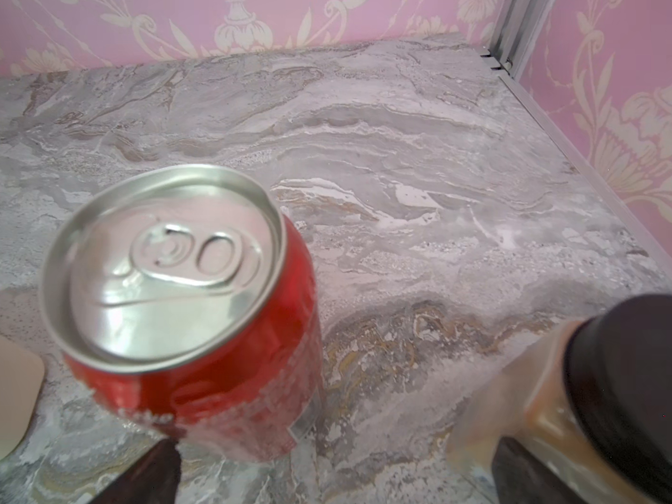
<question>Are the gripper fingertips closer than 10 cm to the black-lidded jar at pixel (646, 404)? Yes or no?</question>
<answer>yes</answer>
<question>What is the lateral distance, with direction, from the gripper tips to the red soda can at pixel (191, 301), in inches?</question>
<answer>1.2 in to the left</answer>
